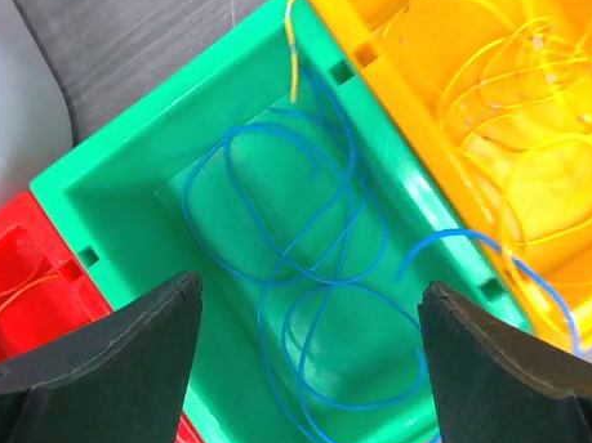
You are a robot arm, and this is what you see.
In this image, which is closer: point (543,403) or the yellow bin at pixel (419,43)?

Point (543,403), I think.

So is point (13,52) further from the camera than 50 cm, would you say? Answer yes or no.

No.

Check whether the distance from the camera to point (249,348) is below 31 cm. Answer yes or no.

Yes.

